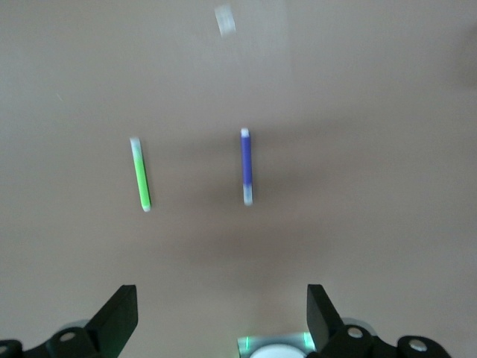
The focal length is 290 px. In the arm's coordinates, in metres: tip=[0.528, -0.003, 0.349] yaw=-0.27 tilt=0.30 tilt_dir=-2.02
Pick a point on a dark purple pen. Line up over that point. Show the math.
Dark purple pen: at (246, 165)
Going straight down, the gripper lands at: (245, 140)
Error right in the image ≈ 0.001 m
Error up in the image ≈ -0.044 m
Image right, in the arm's axes = (cos(yaw), sin(yaw)) = (cos(-0.27), sin(-0.27)) = (0.964, -0.267)
Image up, in the arm's axes = (-sin(yaw), cos(yaw)) = (0.267, 0.964)
Move = error right × image right + error up × image up = 0.001 × (0.964, -0.267) + (-0.044) × (0.267, 0.964) = (-0.011, -0.043) m
Goal = tip + move = (0.528, -0.003) + (-0.011, -0.043) = (0.517, -0.046) m
Distance to move = √((-0.011)² + (-0.043)²) = 0.044 m
Already lined up (within 0.02 m)? 0.044 ≥ 0.02, so no
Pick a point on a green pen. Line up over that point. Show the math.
Green pen: at (140, 174)
Going straight down, the gripper lands at: (245, 140)
Error right in the image ≈ -0.189 m
Error up in the image ≈ -0.060 m
Image right, in the arm's axes = (cos(yaw), sin(yaw)) = (cos(-0.27), sin(-0.27)) = (0.964, -0.267)
Image up, in the arm's axes = (-sin(yaw), cos(yaw)) = (0.267, 0.964)
Move = error right × image right + error up × image up = -0.189 × (0.964, -0.267) + (-0.060) × (0.267, 0.964) = (-0.198, -0.007) m
Goal = tip + move = (0.528, -0.003) + (-0.198, -0.007) = (0.330, -0.010) m
Distance to move = √((-0.198)² + (-0.007)²) = 0.198 m
Already lined up (within 0.02 m)? 0.198 ≥ 0.02, so no
